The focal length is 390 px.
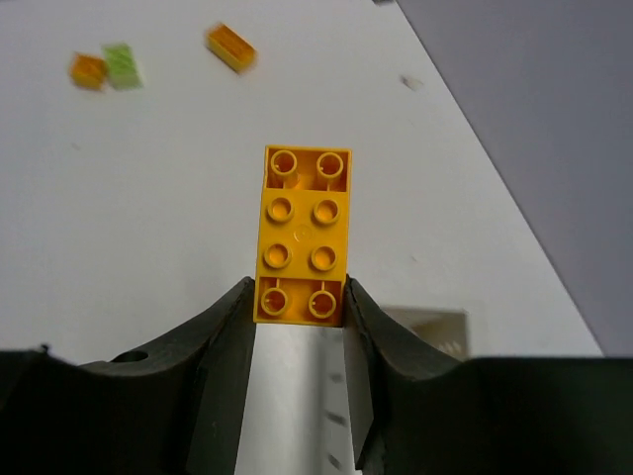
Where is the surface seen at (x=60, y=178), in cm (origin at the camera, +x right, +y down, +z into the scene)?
(-28.4, -7.2, 42.5)

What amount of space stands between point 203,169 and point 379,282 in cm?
24.2

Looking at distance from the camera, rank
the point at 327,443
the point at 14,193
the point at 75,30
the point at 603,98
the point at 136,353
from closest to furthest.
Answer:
the point at 136,353 < the point at 327,443 < the point at 603,98 < the point at 14,193 < the point at 75,30

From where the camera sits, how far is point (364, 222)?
0.459 m

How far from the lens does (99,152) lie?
17.39 inches

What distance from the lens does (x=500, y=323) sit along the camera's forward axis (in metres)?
0.440

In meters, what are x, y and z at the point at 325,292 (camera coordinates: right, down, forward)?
(0.003, 0.017, 0.132)

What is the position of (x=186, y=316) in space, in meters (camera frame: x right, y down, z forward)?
(-0.133, 0.074, 0.394)

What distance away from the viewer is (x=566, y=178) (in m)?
0.427

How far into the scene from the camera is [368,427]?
7.5cm

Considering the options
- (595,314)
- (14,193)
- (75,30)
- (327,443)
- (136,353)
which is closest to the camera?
(136,353)

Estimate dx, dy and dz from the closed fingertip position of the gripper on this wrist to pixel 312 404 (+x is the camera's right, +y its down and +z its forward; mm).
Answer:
(2, 142, 233)

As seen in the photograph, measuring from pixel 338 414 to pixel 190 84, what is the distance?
42.6 cm

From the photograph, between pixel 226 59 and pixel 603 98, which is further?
pixel 226 59

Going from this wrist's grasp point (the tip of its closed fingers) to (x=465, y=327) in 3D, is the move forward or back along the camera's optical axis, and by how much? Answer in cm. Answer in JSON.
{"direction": "forward", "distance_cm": 14.8}

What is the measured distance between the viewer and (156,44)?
0.506 m

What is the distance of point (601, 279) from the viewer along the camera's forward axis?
42.2 centimetres

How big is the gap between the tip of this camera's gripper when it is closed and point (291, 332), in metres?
0.266

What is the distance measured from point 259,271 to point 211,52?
18.77 inches

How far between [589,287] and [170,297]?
0.465 m

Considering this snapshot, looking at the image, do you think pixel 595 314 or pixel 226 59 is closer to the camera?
pixel 595 314

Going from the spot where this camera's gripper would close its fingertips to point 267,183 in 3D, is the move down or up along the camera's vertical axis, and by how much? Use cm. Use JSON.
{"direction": "up", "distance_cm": 3.8}

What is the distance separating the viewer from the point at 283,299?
13.6 centimetres

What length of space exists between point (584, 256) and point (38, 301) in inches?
22.92

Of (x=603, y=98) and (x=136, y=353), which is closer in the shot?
(x=136, y=353)

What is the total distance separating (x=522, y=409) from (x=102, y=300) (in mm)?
427

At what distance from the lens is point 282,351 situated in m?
0.395
